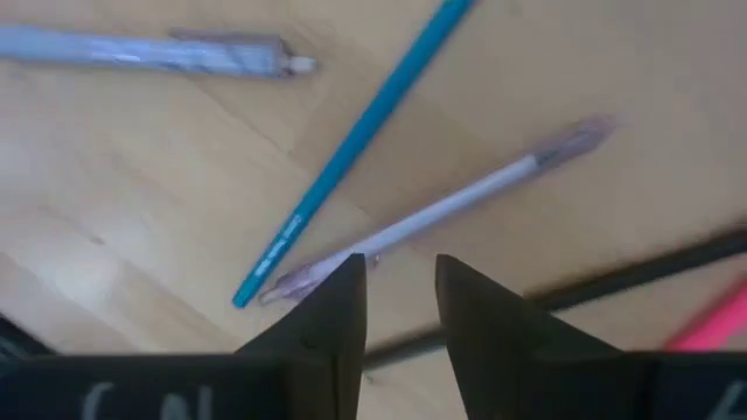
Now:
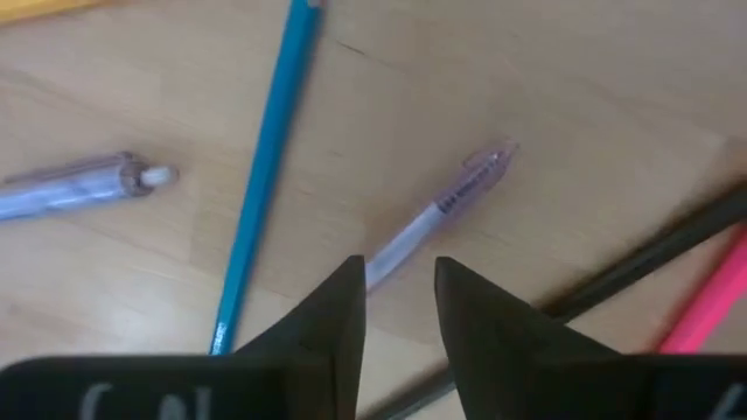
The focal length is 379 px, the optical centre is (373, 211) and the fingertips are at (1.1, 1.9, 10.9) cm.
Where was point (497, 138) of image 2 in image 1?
[599, 116]
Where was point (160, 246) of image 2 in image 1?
[271, 131]
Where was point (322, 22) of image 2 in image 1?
out of view
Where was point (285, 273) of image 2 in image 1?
[368, 189]
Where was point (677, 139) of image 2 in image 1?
out of view
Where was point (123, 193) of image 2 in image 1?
[270, 70]
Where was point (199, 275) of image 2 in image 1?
[293, 168]
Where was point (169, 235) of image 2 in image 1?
[282, 123]
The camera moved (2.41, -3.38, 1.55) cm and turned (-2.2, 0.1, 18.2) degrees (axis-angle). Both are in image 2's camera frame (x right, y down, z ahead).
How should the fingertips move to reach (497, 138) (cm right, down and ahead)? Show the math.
Same point in image 1: (599, 116)
Lens distortion: small
With the camera's turn undone = (599, 116) rotated by (2.2, -0.1, -18.2) degrees = (557, 34)
Shift in y = 34 - 138 = -104 px
Pixels from centre = 34 - 211 = -177 px
Depth = (focal length * move down - pixels from centre * move ahead) / shift = (379 * (-3.38) - (-177) * 1.55) / (-104) = (-1281.02 - (-274.35)) / (-104) = -1006.67 / (-104) = 9.7 cm
Right of the camera = (x - centre x) * depth / focal length = (497 - 373) * 9.7 / 379 = 3.2 cm
Down from the camera = (y - centre y) * depth / focal length = (138 - 211) * 9.7 / 379 = -1.9 cm
Offset = (right, down, depth) - fingertips = (3.2, -1.9, 9.7) - (1.1, 1.9, 10.9) = (2.1, -3.8, -1.2) cm
Between the fingers? no
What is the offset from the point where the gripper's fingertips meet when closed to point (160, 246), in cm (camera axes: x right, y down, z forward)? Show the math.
Same point in image 1: (271, 131)
Lens distortion: small
With the camera's turn undone = (271, 131) rotated by (2.2, -0.1, -18.2) degrees = (247, 152)
Shift in y = 152 - 246 = -94 px
Pixels from centre = 152 - 211 = -59 px
Depth = (focal length * move down - pixels from centre * move ahead) / shift = (379 * (-3.38) - (-59) * 1.55) / (-94) = (-1281.02 - (-91.45)) / (-94) = -1189.57 / (-94) = 12.7 cm
Right of the camera = (x - centre x) * depth / focal length = (160 - 373) * 12.7 / 379 = -7.1 cm
Down from the camera = (y - centre y) * depth / focal length = (246 - 211) * 12.7 / 379 = 1.2 cm
Offset = (right, down, depth) - fingertips = (-7.1, 1.2, 12.7) - (1.1, 1.9, 10.9) = (-8.2, -0.7, 1.8) cm
Between the fingers? no
